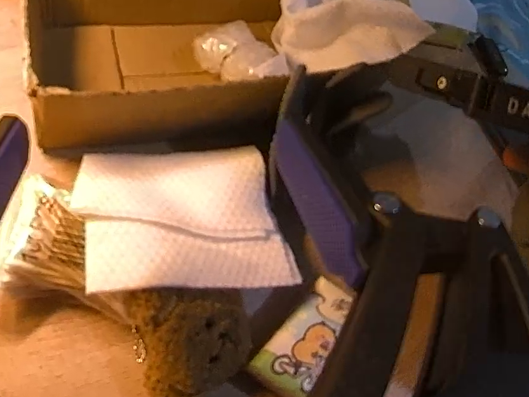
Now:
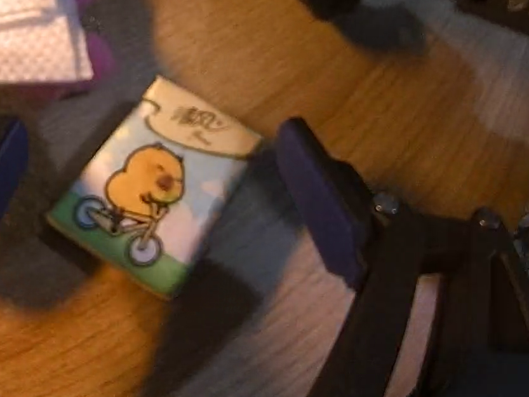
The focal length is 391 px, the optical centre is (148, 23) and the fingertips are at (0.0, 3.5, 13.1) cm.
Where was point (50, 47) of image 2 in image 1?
[272, 259]
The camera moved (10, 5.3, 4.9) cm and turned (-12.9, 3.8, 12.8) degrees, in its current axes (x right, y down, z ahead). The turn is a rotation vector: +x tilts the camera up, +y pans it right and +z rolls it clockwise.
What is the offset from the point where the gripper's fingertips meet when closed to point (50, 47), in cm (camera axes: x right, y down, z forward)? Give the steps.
Match in image 1: (272, 259)
Lens distortion: too large to triangulate
Estimated depth: about 12.6 cm
Right of the camera = (x - centre x) * depth / focal length = (50 - 148) * 12.6 / 391 = -3.2 cm
Down from the camera = (y - centre y) * depth / focal length = (47 - 23) * 12.6 / 391 = 0.8 cm
From the fingertips = (right, down, depth) - fingertips = (-3.2, 0.8, 12.6) - (0.0, 3.5, 13.1) = (-3.2, -2.7, -0.5) cm
Between the fingers? no
